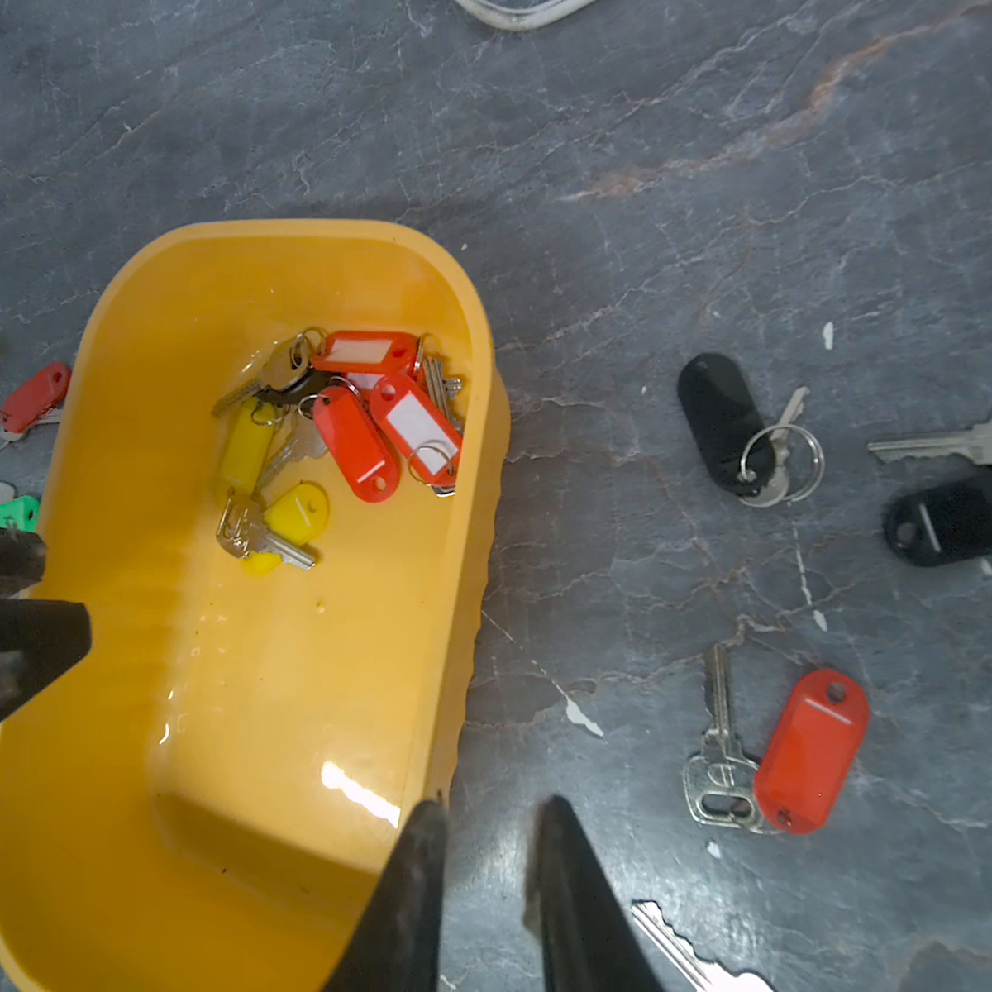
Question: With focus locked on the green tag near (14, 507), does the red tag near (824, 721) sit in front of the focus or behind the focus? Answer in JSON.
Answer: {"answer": "in front of the focus"}

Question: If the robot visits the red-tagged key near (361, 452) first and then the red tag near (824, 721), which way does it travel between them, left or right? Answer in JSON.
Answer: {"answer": "right"}

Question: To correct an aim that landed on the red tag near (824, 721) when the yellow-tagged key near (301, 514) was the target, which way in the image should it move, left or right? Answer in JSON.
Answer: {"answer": "left"}

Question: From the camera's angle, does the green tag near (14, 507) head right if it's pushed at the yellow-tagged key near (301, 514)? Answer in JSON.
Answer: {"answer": "yes"}

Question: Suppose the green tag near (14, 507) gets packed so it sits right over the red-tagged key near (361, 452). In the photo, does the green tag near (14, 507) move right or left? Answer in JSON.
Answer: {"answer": "right"}

